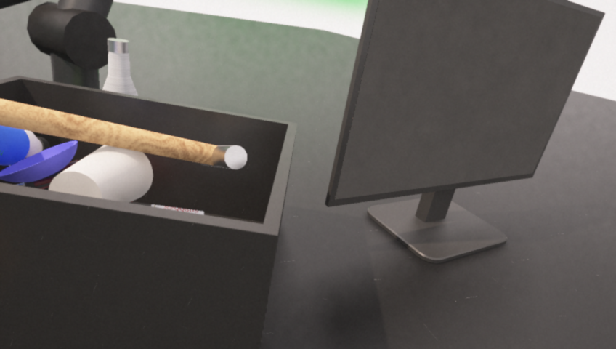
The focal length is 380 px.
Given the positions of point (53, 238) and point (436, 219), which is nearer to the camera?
point (53, 238)

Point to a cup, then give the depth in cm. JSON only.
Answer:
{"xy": [107, 175], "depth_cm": 37.0}

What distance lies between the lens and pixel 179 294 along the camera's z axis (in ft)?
1.018

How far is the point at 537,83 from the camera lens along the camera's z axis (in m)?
0.665

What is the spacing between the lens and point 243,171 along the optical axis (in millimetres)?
579

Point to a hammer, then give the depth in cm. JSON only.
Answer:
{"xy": [118, 135], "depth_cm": 40.2}

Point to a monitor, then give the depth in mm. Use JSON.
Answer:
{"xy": [453, 110], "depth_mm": 580}

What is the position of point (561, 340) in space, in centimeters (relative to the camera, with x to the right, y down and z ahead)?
(32.1, 21.0, 48.4)

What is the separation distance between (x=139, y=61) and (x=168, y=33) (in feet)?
3.579

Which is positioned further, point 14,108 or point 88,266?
point 14,108

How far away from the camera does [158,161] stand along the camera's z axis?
0.577 metres

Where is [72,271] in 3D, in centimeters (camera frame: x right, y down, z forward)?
(-18.7, 7.7, 30.4)

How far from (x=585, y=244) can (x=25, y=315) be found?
0.882 meters

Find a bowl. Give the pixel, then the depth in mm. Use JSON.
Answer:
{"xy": [42, 166], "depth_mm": 379}

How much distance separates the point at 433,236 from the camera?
0.650 meters

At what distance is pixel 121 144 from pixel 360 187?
0.312m

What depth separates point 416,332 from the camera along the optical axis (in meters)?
0.455

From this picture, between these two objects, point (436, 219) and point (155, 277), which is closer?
point (155, 277)

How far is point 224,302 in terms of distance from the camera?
312 millimetres

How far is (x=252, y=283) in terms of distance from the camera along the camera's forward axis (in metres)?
0.304

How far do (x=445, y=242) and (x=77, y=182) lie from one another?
537mm
